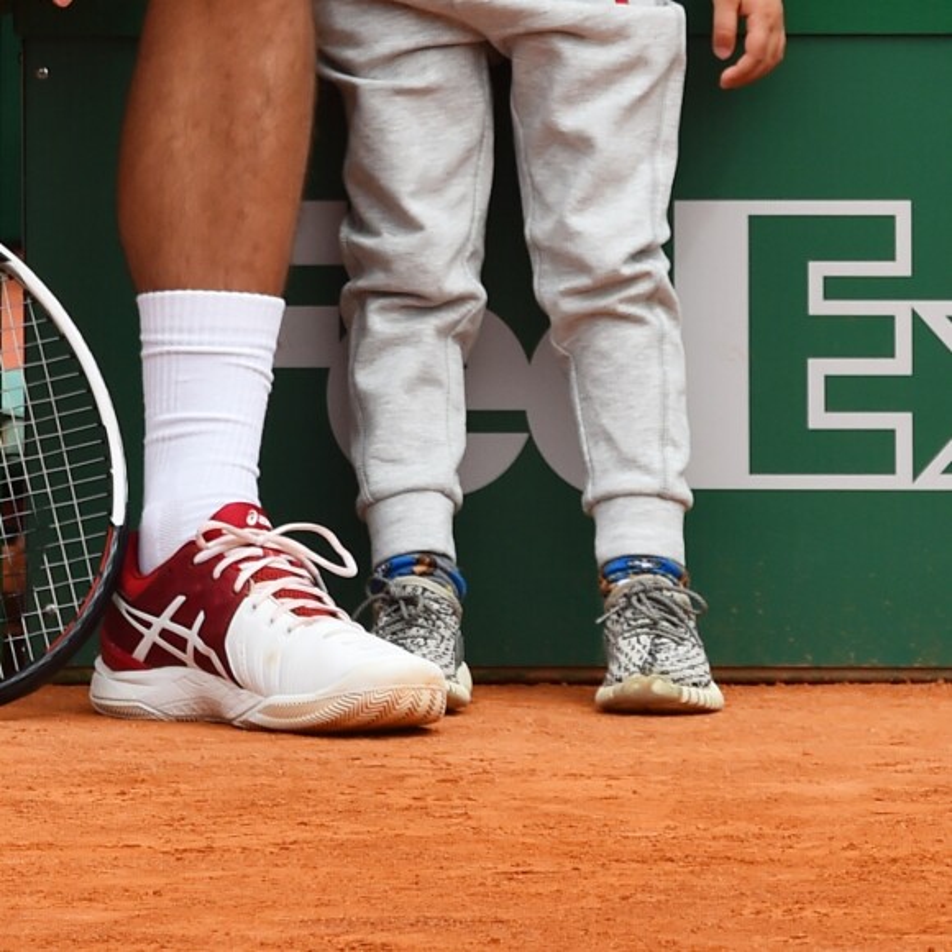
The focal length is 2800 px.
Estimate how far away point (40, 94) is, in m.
2.498
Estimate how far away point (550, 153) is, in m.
2.388
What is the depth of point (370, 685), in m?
2.042
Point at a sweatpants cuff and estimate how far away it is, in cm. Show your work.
Location: (411, 526)
Edge pixels: (368, 529), (452, 521)
Apparent span = √((452 − 368)² + (529 − 521)²) = 84 px
Physical span ≈ 7.0 cm
Depth = focal length × physical span ÷ apparent span = 2800 × 7.0 ÷ 84 = 233.3 cm
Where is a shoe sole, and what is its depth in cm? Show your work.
Location: (260, 709)
Edge pixels: (89, 693), (440, 713)
Apparent span = √((440 − 89)² + (713 − 693)²) = 352 px
Physical span ≈ 26.6 cm
Depth = focal length × physical span ÷ apparent span = 2800 × 26.6 ÷ 352 = 211.6 cm
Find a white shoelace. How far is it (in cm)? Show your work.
Location: (279, 562)
Edge pixels: (197, 537), (352, 576)
Apparent span = √((352 − 197)² + (576 − 537)²) = 160 px
Physical span ≈ 12.3 cm
Depth = focal length × physical span ÷ apparent span = 2800 × 12.3 ÷ 160 = 215.2 cm
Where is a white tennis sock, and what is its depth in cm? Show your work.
Location: (201, 409)
Edge pixels: (151, 570), (220, 291)
Apparent span = √((220 − 151)² + (570 − 291)²) = 287 px
Physical span ≈ 22.6 cm
Depth = focal length × physical span ÷ apparent span = 2800 × 22.6 ÷ 287 = 220.5 cm
